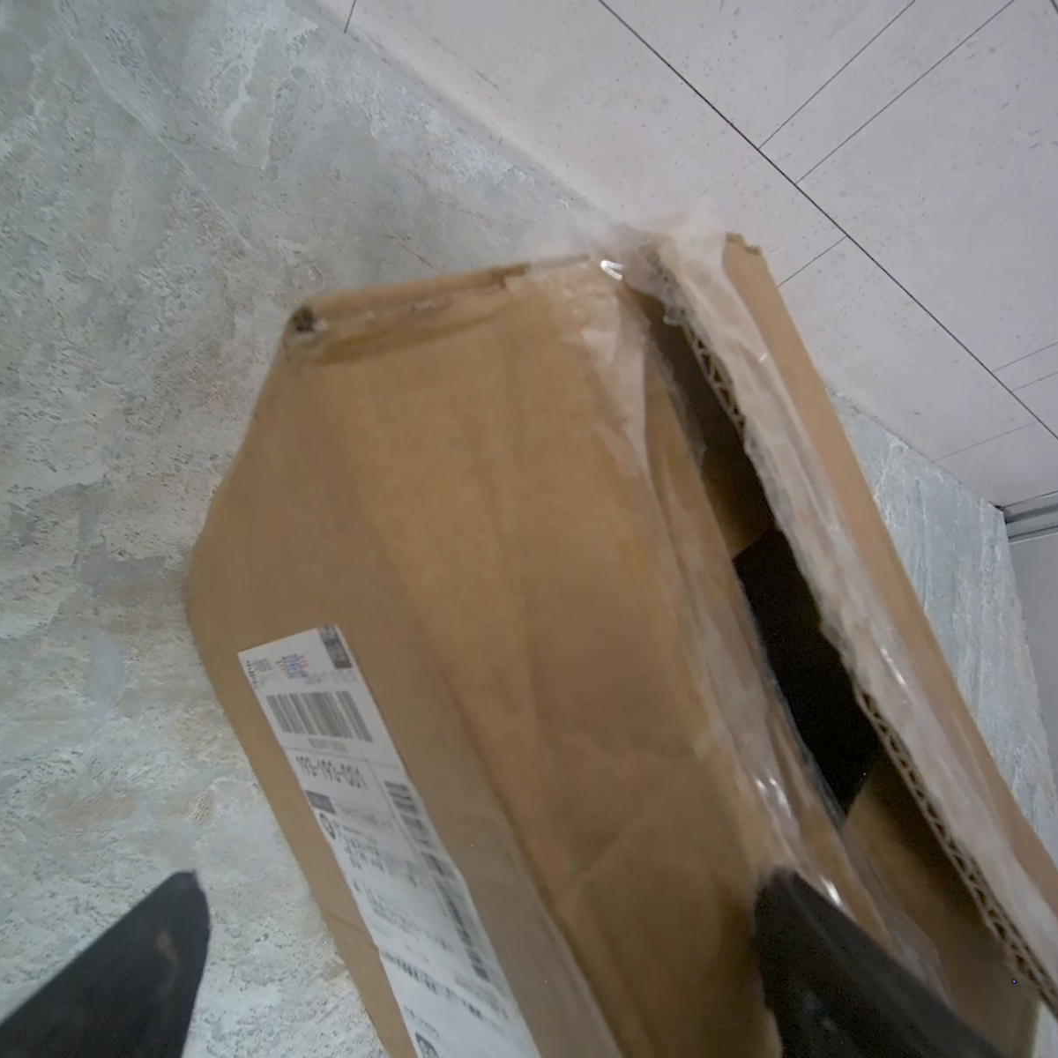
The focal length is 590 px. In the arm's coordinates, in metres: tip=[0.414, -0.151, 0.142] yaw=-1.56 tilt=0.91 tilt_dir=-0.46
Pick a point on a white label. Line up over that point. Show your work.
White label: at (420, 964)
Where the gripper would land: (471, 906)
Gap right in the picture ~ 0.018 m (as if seen from straight overhead; perspective puts the point's pixel left of the landing spot)
Gap up in the picture ~ -0.021 m
Picture right, in the arm's axes = (cos(yaw), sin(yaw)) = (cos(-1.56), sin(-1.56)) = (0.011, -1.000)
Picture up, in the arm's axes = (-sin(yaw), cos(yaw)) = (1.000, 0.011)
Move = gap right * picture right + gap up * picture up = 0.018 * (0.011, -1.000) + (-0.021) * (1.000, 0.011) = (-0.021, -0.018) m
New position = tip + move = (0.414, -0.151) + (-0.021, -0.018) = (0.393, -0.169) m
Length of the move = sqrt((-0.021)**2 + (-0.018)**2) = 0.028 m
Already lined up (within 0.02 m)? 0.028 >= 0.02, so no
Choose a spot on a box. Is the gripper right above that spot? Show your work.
Box: at (573, 659)
Where the gripper would land: (471, 906)
Gap right in the picture ~ 0.001 m
Gap up in the picture ~ 0.032 m
Picture right, in the arm's axes = (cos(yaw), sin(yaw)) = (cos(-1.56), sin(-1.56)) = (0.011, -1.000)
Picture up, in the arm's axes = (-sin(yaw), cos(yaw)) = (1.000, 0.011)
Move = gap right * picture right + gap up * picture up = 0.001 * (0.011, -1.000) + 0.032 * (1.000, 0.011) = (0.032, -0.001) m
New position = tip + move = (0.414, -0.151) + (0.032, -0.001) = (0.446, -0.152) m
Length of the move = sqrt(0.032**2 + (-0.001)**2) = 0.032 m
Lined up (within 0.02 m)? 0.032 >= 0.02, so no
